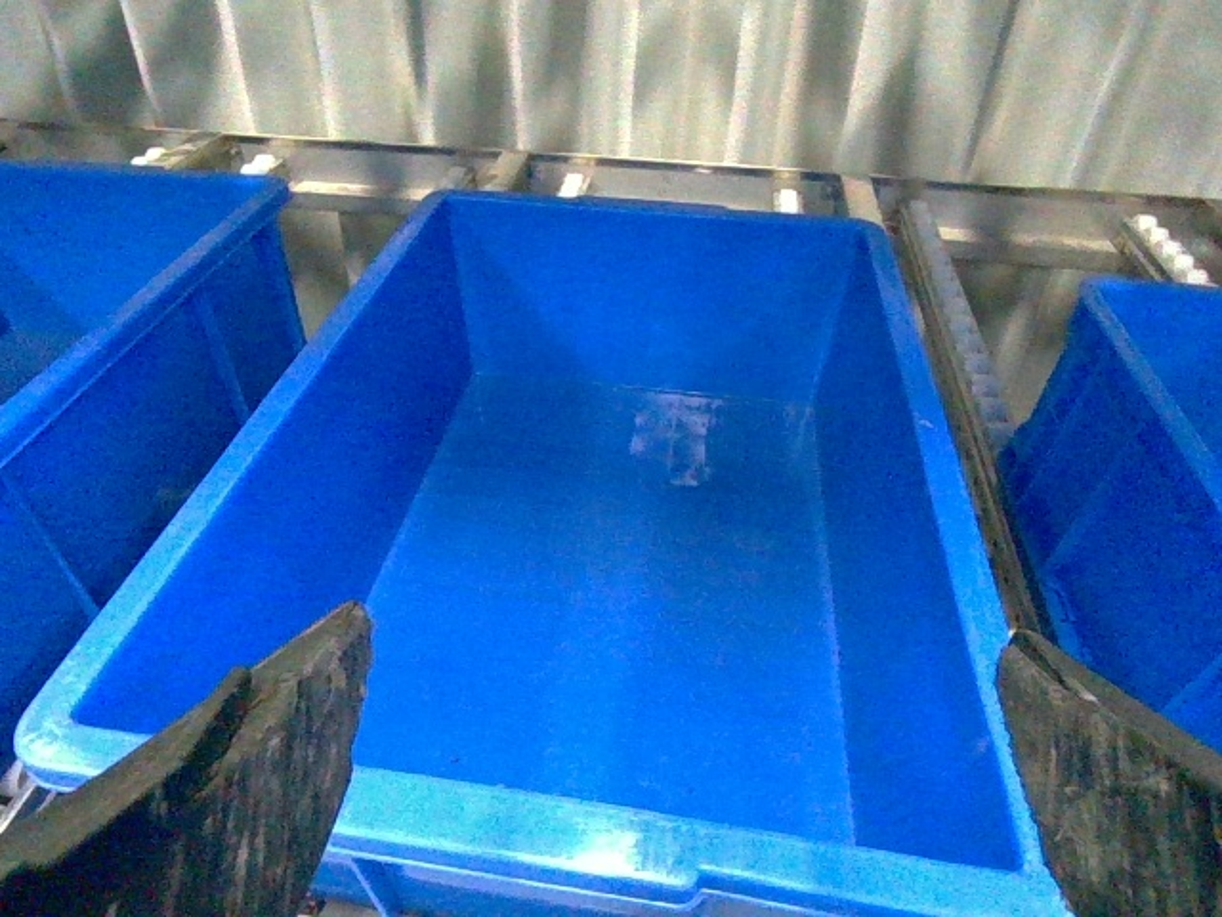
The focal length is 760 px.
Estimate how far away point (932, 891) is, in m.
0.208
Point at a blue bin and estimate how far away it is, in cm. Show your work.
Location: (191, 631)
Edge pixels: (146, 554), (984, 554)
Apparent size = 984 − 146 = 838 px
True size ≈ 35.2 cm
Distance = focal length × true size / apparent size = 760 × 35.2 / 838 = 31.9 cm
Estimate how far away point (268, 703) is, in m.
0.081
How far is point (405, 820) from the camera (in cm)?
22.7
